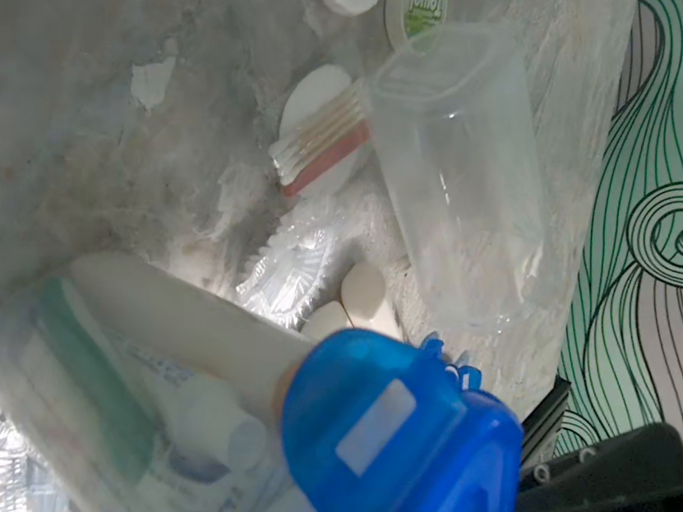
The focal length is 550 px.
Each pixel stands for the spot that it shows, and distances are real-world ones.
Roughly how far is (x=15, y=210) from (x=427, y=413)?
0.14 metres

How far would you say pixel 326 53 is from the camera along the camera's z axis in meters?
0.26

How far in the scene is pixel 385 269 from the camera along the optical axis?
1.134 feet

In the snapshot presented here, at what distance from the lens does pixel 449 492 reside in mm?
100

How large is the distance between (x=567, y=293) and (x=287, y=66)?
0.53 meters

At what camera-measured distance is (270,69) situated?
23.5cm

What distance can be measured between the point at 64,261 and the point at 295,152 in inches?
4.34

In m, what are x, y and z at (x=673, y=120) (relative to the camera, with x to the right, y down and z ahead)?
(0.367, -0.140, 0.660)

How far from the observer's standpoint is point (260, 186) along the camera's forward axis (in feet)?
0.81

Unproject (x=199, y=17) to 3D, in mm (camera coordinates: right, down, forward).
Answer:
(-53, -81, 201)

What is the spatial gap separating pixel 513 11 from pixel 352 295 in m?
0.22

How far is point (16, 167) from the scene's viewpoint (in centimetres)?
16.4

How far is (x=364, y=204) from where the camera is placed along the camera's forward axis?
1.018ft

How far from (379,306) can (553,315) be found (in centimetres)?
39.9

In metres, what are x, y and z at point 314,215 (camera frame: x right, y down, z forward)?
(-0.014, -0.017, 0.268)

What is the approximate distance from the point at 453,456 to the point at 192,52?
164 mm

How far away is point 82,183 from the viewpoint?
18.2cm

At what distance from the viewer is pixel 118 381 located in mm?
136
